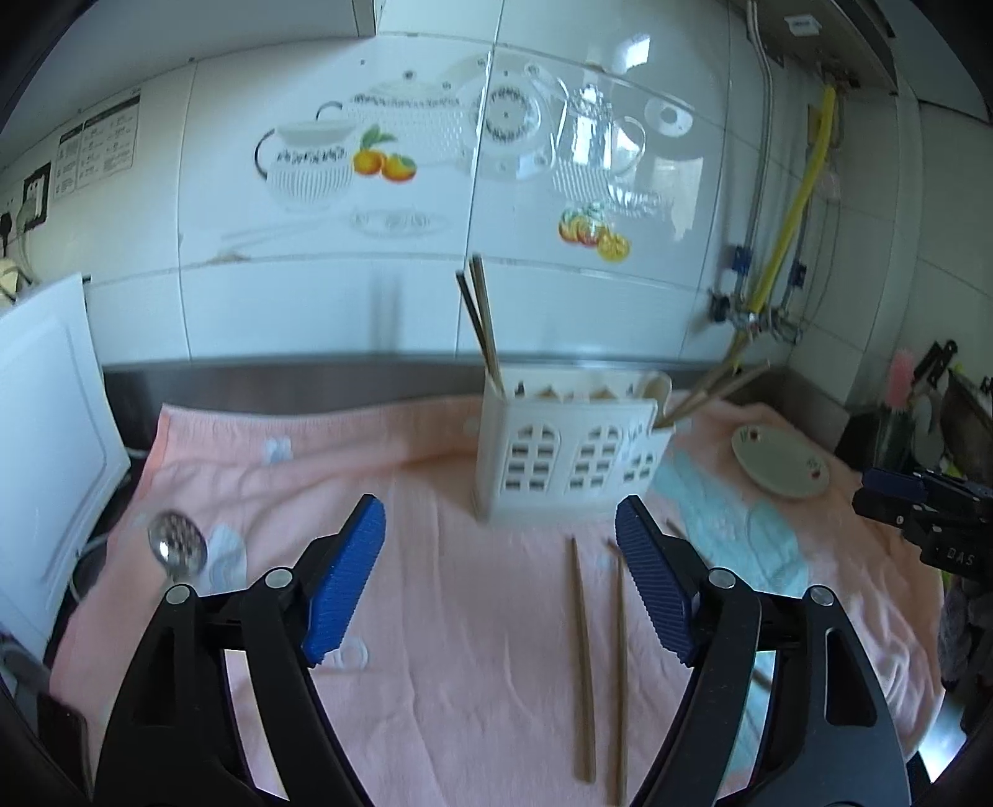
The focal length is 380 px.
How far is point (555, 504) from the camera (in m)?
0.357
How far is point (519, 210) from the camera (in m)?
0.370
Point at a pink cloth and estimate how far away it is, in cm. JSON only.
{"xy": [460, 710], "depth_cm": 19.4}
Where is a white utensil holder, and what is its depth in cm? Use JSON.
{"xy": [563, 449], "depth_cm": 32.5}
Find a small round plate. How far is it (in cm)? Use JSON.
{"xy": [781, 460], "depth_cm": 49.1}
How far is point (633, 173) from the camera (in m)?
0.374
